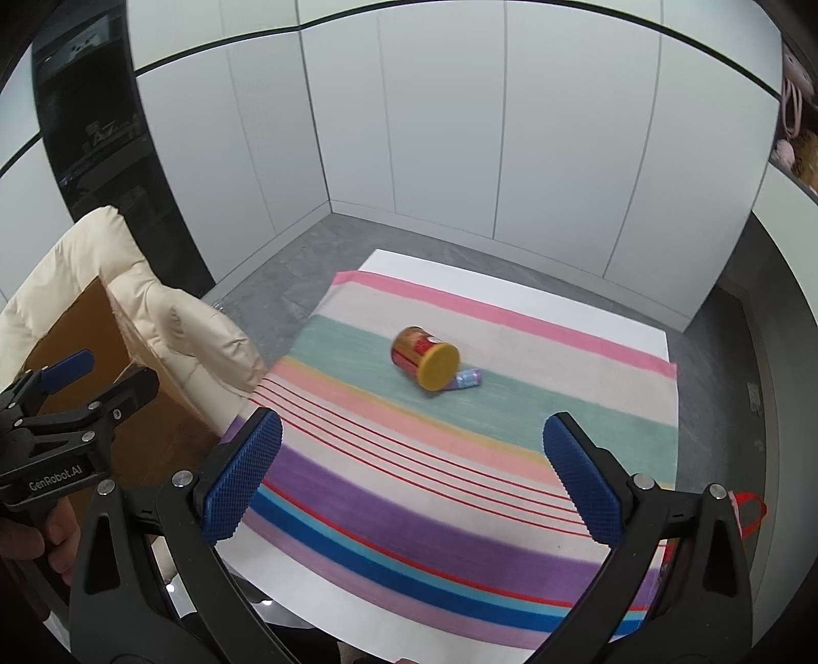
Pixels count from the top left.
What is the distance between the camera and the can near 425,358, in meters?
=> The depth is 0.327 meters.
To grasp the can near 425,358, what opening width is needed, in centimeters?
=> 5.1 centimeters wide.
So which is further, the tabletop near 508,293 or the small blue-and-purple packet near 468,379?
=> Looks like the tabletop.
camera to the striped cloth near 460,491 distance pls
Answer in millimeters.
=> The striped cloth near 460,491 sits about 290 millimeters away.
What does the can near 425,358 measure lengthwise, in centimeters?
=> It's 8.3 centimeters long.
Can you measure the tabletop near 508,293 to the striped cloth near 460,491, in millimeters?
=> My estimate is 305 millimeters.
